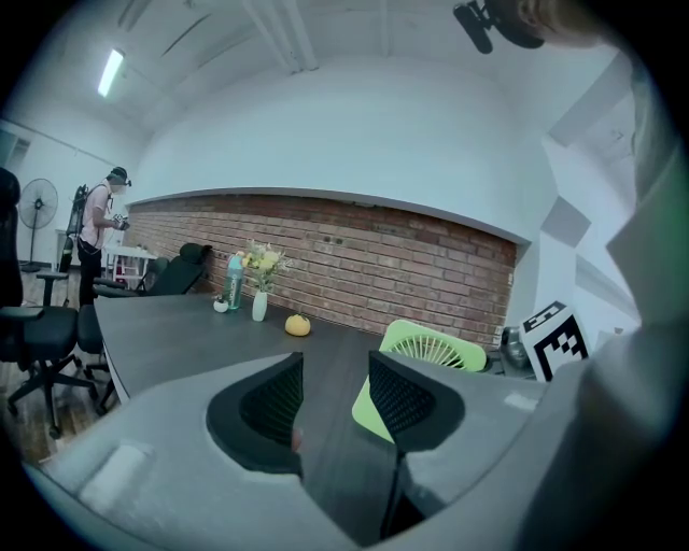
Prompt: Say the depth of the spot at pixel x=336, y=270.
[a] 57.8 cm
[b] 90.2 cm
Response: [b]

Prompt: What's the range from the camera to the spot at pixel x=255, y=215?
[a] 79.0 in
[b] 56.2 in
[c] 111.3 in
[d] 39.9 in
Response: [d]

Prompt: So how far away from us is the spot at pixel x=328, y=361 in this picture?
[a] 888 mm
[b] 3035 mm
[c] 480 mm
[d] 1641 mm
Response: [c]

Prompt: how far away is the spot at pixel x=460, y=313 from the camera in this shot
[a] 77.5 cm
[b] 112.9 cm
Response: [a]

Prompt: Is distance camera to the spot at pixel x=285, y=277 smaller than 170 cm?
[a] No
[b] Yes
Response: [b]

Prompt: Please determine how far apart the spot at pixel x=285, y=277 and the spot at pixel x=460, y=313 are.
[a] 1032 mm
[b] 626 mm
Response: [a]

